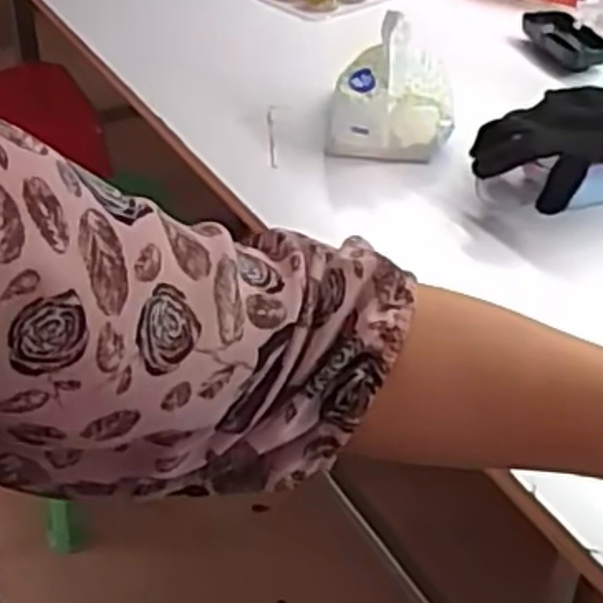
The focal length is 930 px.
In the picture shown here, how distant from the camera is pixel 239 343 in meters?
0.330

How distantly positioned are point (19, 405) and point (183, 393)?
2.25 inches

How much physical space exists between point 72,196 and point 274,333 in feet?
0.330

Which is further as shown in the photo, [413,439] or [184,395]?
[413,439]

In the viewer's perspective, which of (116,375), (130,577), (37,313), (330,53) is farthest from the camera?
(130,577)

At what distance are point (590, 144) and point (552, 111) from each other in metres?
0.053

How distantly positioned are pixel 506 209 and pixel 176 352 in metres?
0.471

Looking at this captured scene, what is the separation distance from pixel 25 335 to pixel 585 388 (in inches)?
8.49

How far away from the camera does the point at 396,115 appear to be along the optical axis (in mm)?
767

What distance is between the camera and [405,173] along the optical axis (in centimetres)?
77.4

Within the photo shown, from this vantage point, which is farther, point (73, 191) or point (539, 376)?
point (539, 376)

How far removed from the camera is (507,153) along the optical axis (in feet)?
2.273

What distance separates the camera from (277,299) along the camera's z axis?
348 millimetres

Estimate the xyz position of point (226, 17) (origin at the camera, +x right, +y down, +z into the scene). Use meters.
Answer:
(-0.093, -0.353, 1.129)

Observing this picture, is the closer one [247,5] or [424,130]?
[424,130]

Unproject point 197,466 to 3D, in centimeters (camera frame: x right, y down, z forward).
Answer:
(-4.0, 6.3, 36.1)

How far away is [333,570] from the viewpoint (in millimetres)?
1357

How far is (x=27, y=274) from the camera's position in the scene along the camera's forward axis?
0.250 m

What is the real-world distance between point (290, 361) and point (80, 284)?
11.5cm

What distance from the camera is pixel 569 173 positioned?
2.206 ft

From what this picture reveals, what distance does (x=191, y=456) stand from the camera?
0.354 meters

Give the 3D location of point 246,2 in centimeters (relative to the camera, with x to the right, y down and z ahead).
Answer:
(-6.7, -36.2, 109.8)

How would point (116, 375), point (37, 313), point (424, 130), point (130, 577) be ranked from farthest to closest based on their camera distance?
point (130, 577) > point (424, 130) > point (116, 375) > point (37, 313)
